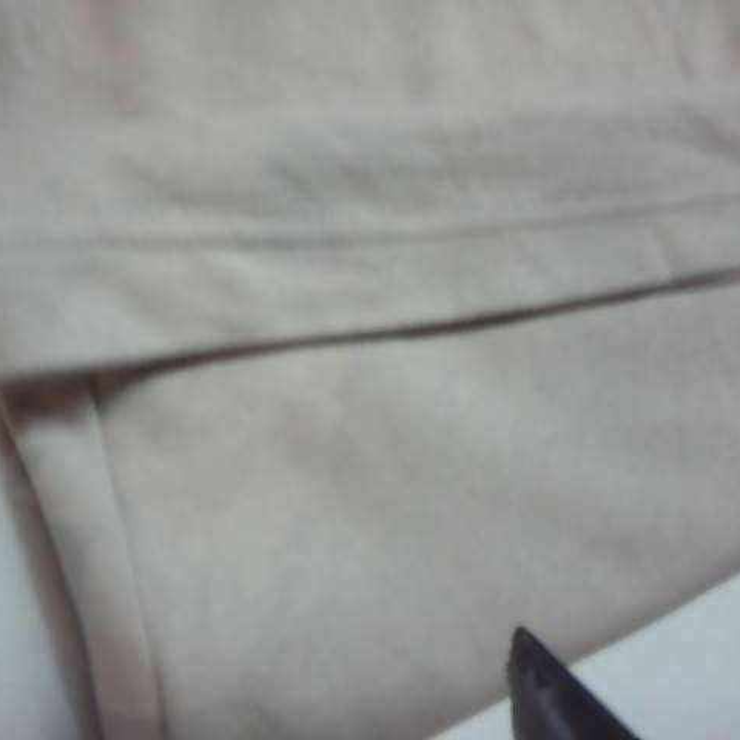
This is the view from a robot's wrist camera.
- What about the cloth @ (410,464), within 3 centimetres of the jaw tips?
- no
